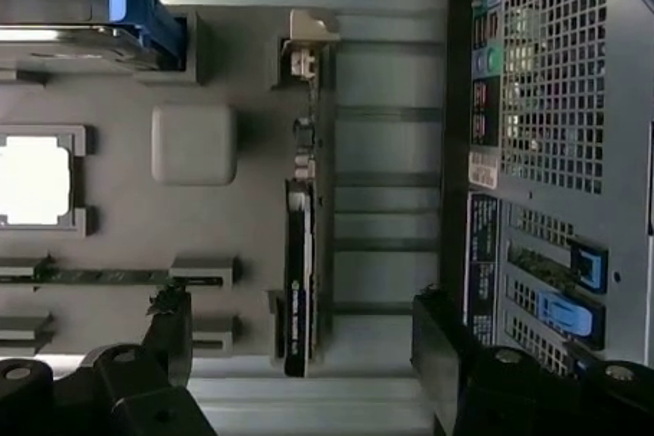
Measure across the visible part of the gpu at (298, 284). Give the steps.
Real size ≈ 9.2 cm
Opposite edges: (296, 376), (301, 182)
Size in the image = √((301 − 296)² + (376 − 182)²) = 194 px
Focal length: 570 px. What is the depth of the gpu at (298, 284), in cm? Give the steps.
Distance = focal length × real size ÷ size in the image = 570 × 9.2 ÷ 194 = 27.0 cm
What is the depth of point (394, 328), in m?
0.345
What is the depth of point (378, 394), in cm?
34.7
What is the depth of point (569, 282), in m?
0.222
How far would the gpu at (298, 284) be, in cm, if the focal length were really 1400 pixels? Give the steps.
Distance = focal length × real size ÷ size in the image = 1400 × 9.2 ÷ 194 = 66.4 cm
